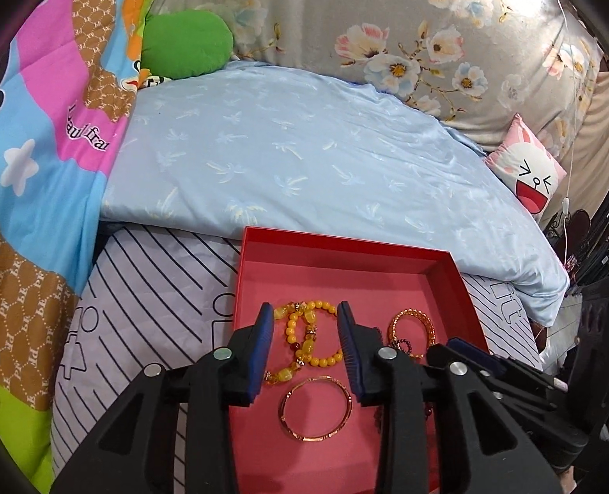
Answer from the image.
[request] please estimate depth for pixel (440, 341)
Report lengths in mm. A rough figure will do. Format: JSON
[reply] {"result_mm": 226}
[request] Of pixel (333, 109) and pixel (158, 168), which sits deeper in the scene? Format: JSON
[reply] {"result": "pixel (333, 109)"}
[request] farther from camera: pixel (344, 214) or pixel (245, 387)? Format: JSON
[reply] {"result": "pixel (344, 214)"}
